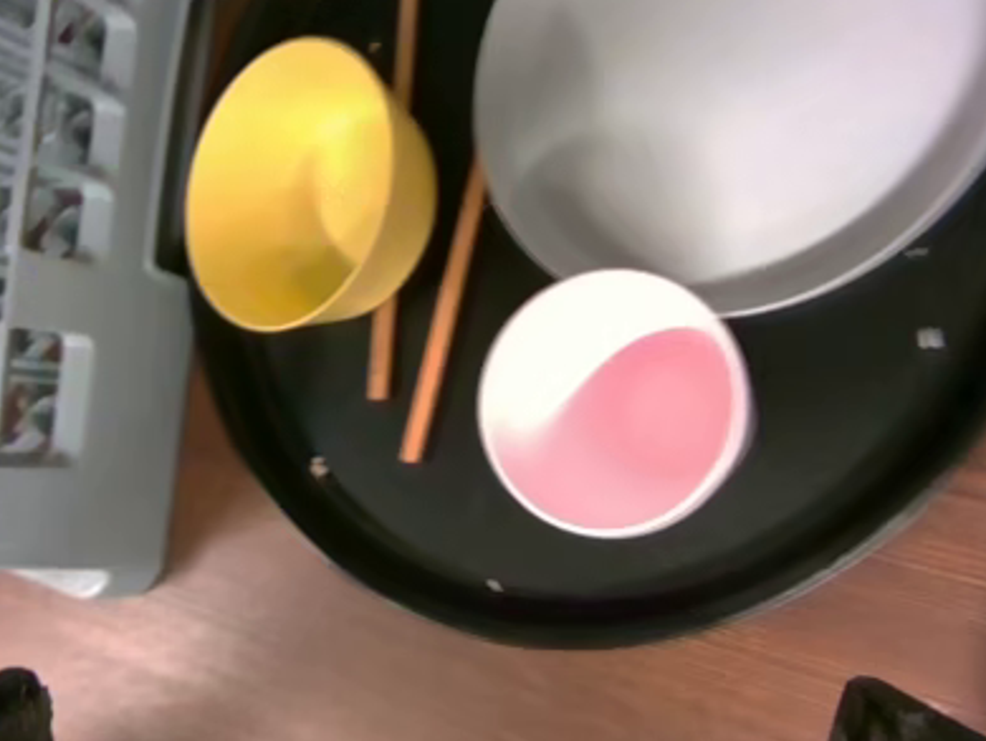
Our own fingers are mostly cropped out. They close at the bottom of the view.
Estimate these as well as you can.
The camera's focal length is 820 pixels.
Relative to my gripper, is the pink cup on the left or the right?
right
For the fingertips, which is closer: the small yellow bowl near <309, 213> or the chopstick near <451, 294>?
the chopstick
Approach-axis distance from fingertips to the pink cup, please.
17.0 cm
What's the distance between the gripper's fingertips and the large round black tray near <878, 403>?
23.8 cm
